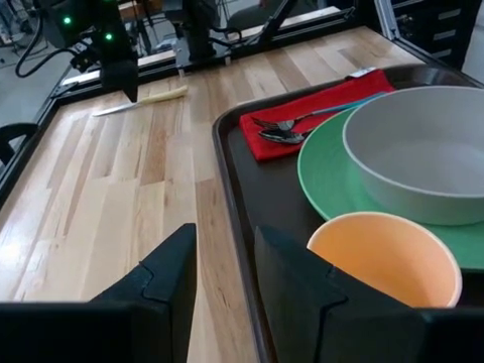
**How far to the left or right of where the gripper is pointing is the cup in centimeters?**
12.4 cm to the right

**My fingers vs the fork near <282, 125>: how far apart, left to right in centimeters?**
11.0 cm to the right

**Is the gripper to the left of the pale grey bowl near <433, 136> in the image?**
yes

